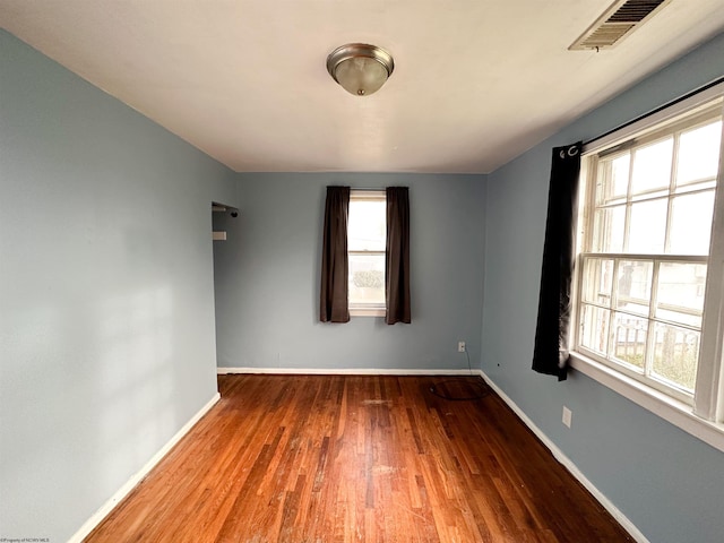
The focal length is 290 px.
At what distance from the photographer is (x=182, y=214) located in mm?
2328

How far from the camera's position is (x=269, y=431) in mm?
2398

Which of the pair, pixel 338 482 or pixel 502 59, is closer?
pixel 502 59

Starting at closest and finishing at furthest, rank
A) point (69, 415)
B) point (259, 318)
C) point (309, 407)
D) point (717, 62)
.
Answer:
point (717, 62)
point (69, 415)
point (309, 407)
point (259, 318)

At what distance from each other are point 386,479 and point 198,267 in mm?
2264

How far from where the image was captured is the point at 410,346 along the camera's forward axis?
348 centimetres

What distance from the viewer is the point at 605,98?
1.67m

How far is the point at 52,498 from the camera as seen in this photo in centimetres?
134

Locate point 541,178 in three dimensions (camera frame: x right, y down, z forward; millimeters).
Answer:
(1461, -761, 2328)

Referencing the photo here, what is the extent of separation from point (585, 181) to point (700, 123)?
0.61 m

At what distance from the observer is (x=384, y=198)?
3.39 m

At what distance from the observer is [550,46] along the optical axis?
1224 millimetres

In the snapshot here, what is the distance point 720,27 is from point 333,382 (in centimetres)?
356

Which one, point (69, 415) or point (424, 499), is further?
point (424, 499)

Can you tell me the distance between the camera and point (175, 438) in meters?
2.25

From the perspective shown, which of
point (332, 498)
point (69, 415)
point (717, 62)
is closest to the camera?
point (717, 62)

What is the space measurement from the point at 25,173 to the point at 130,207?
1.90 ft

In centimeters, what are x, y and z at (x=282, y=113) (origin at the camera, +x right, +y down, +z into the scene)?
(-52, -102, 185)

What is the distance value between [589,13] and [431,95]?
0.73 metres

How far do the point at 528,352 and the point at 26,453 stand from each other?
3145 mm

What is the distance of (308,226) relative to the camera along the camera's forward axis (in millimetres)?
3385

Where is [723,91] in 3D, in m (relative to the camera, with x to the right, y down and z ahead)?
(1.44, -0.72, 1.13)

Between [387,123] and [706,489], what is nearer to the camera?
[706,489]
